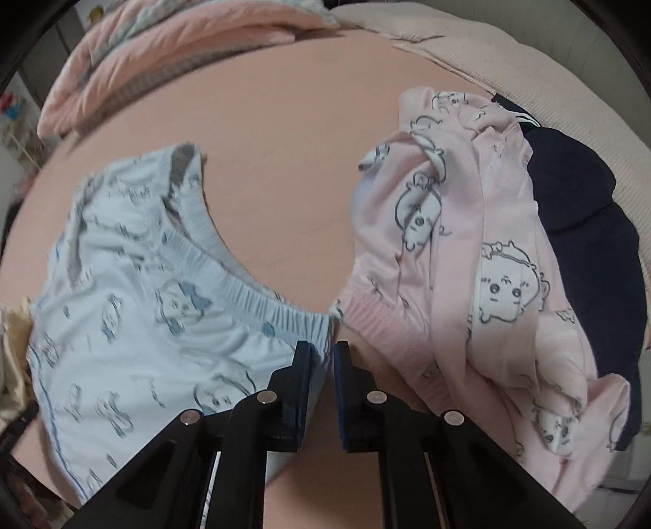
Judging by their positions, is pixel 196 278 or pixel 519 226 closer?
pixel 519 226

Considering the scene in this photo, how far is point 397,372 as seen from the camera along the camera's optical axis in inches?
4.52

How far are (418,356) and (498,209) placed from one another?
8.4cm

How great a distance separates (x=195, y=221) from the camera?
16.7cm

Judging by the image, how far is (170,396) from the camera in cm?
11.7

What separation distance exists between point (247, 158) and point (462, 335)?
0.213 m

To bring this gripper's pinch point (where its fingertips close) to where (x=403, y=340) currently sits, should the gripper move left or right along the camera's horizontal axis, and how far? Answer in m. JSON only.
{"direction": "right", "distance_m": 0.036}

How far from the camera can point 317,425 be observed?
115mm

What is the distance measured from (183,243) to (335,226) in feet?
0.345

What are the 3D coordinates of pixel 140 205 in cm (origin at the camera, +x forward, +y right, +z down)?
(17.4, -16.7, -7.0)

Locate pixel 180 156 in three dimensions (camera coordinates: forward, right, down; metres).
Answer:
(0.189, -0.140, -0.121)

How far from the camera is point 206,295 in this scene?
0.141 metres

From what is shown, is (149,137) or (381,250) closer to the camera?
(381,250)

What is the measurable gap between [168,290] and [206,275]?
0.032 meters

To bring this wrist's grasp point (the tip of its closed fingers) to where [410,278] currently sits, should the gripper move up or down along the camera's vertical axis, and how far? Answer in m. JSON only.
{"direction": "up", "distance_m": 0.038}

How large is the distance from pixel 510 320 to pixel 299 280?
11.5 cm

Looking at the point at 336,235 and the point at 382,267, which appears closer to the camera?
the point at 382,267

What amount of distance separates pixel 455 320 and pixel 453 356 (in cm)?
1.6

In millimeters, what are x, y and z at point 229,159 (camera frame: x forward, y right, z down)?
(201, -89, -114)

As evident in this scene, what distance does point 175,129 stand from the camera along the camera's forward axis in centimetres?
25.1

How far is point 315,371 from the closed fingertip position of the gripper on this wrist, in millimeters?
16

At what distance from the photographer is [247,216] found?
0.171 metres

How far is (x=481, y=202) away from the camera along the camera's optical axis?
99 millimetres

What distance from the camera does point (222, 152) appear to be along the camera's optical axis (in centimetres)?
20.7

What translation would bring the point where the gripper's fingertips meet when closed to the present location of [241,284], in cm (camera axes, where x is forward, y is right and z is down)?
(1.4, -5.1, -3.5)

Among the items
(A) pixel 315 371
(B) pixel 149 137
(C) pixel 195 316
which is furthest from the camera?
(B) pixel 149 137

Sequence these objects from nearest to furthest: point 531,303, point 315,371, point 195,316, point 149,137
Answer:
point 531,303 < point 315,371 < point 195,316 < point 149,137
